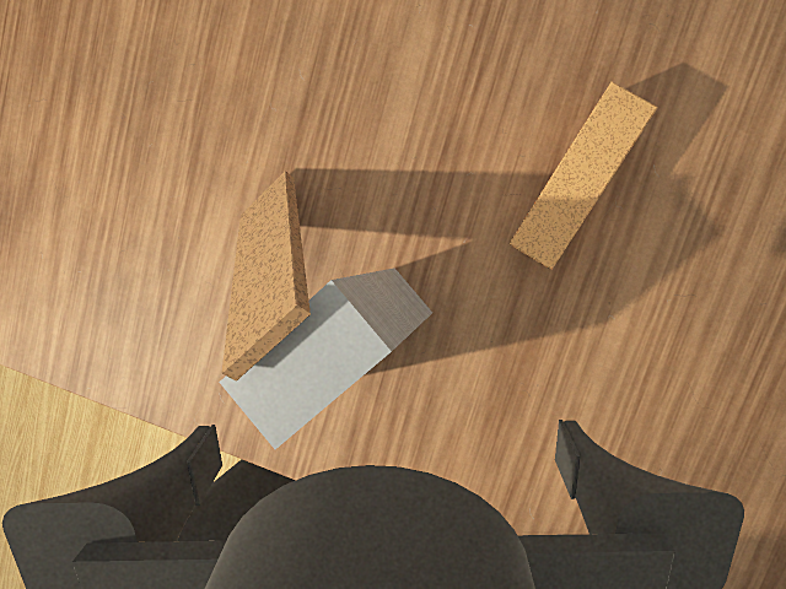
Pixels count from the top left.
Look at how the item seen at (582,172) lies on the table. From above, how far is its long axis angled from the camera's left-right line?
~59 deg
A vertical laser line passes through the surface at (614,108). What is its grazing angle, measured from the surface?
~90 deg
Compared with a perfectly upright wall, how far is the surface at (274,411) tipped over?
~90 deg
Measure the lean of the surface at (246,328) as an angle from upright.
~37 deg
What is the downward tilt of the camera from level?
~76 deg
